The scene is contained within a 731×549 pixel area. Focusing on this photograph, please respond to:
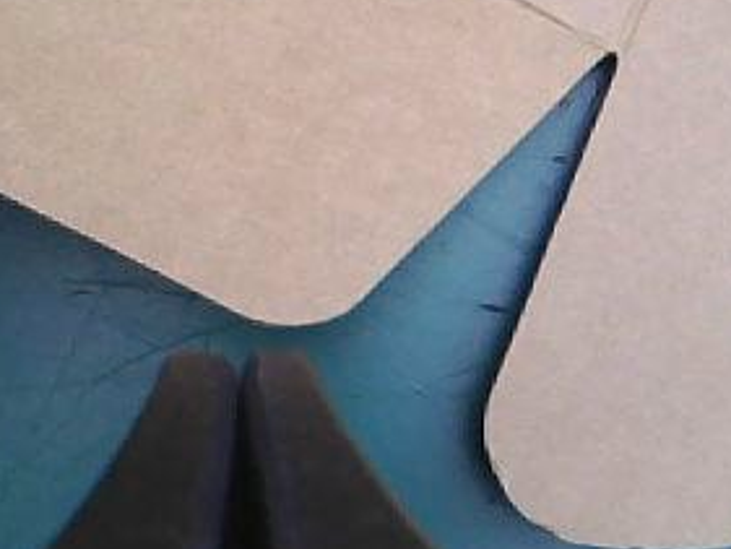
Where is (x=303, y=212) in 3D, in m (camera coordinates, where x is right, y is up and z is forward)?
(-0.012, 0.012, 0.257)

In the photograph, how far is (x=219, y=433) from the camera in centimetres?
10.2

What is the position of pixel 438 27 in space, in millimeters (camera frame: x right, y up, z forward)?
(15, 51, 264)

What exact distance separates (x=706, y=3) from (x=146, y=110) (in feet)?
0.397

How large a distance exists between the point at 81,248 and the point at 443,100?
8.5 centimetres

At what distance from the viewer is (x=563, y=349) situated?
0.906ft

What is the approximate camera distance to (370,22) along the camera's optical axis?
0.861 ft

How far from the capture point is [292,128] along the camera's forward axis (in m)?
0.258

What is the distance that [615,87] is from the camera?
27.7cm

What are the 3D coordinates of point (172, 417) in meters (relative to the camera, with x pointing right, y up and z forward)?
(-0.015, -0.011, 0.105)

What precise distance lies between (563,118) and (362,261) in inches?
2.23

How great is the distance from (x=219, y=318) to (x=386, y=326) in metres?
0.036

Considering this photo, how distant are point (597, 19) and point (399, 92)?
4.6 centimetres

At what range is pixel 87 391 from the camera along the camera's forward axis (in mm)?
277

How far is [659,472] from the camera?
10.90 inches

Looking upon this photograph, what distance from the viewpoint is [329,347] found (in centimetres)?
27.7

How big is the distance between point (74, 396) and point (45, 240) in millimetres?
34

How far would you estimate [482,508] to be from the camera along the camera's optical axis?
27.8 centimetres
